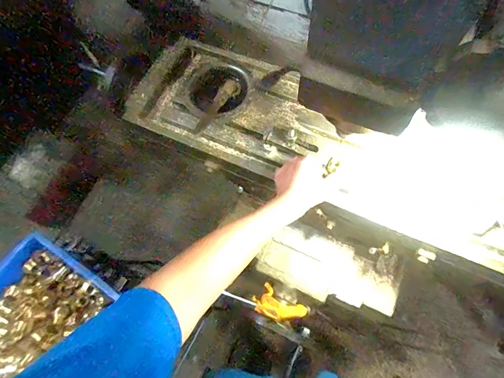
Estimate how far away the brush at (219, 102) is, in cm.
64.5
